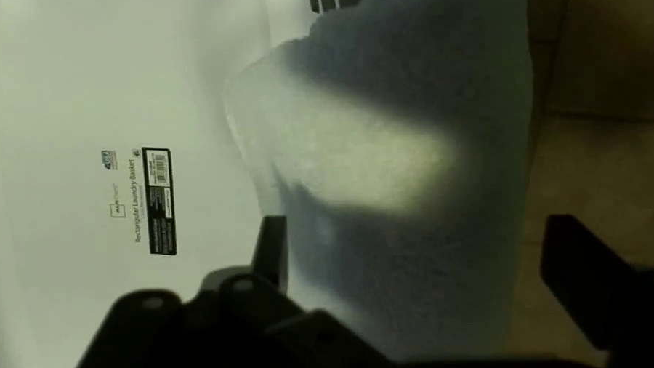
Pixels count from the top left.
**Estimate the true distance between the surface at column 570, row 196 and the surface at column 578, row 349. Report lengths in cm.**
43.1 centimetres

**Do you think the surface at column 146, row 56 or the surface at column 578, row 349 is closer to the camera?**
the surface at column 146, row 56

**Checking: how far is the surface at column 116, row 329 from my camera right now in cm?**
10.2 centimetres

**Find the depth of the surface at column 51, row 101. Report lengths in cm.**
44.2 centimetres

